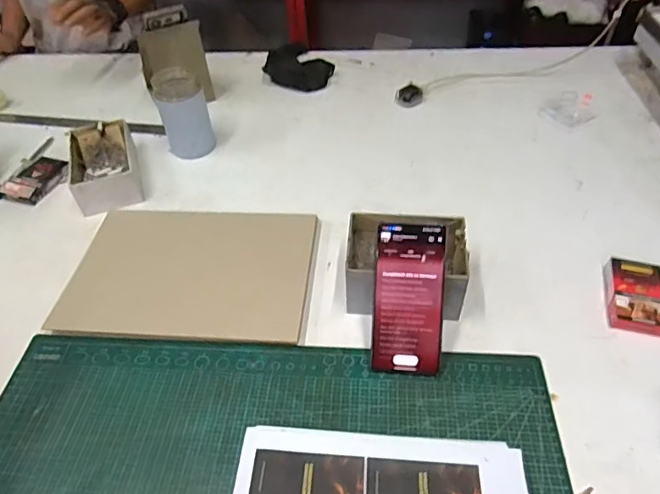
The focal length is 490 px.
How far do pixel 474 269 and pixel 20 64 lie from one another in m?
1.080

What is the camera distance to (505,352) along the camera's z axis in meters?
0.552

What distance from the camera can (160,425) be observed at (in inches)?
19.99

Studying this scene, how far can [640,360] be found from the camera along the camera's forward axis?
0.540 meters

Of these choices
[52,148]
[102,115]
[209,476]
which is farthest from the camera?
[102,115]

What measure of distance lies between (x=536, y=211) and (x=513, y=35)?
1331 mm

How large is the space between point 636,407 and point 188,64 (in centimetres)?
84.0

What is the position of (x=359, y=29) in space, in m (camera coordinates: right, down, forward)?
(0.122, -0.895, 2.010)

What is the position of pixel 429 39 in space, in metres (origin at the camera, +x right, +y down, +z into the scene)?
(0.413, -0.859, 2.024)

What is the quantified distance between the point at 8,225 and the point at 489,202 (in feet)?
2.359

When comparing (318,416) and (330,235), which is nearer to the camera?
(318,416)

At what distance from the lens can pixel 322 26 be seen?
1986 mm

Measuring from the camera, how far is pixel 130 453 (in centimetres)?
49.1

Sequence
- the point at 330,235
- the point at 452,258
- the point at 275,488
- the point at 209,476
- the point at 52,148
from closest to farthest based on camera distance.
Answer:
the point at 275,488
the point at 209,476
the point at 452,258
the point at 330,235
the point at 52,148

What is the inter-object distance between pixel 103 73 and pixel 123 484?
889 millimetres

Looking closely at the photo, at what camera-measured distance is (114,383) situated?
541 millimetres

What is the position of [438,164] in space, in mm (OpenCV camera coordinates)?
(178, -135, 804)

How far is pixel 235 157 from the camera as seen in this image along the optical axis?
2.753 feet

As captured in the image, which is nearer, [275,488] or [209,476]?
[275,488]

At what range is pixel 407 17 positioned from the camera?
1972 millimetres

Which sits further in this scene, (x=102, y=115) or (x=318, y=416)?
(x=102, y=115)

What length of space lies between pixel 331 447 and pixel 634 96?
0.885 meters

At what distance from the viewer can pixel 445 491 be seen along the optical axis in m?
0.406
